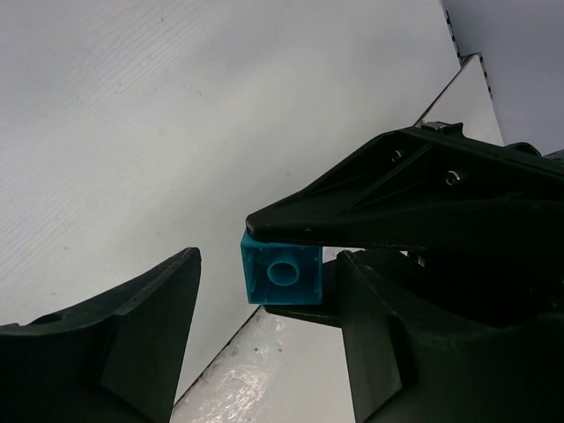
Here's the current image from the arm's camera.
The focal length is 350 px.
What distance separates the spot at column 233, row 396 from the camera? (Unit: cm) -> 40.0
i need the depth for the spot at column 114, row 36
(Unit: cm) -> 28.2
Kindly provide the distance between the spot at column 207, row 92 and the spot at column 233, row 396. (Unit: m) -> 0.337
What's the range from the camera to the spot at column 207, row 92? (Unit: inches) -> 13.1
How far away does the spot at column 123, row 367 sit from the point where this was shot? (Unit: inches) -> 3.1
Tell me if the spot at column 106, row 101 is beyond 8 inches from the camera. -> Yes
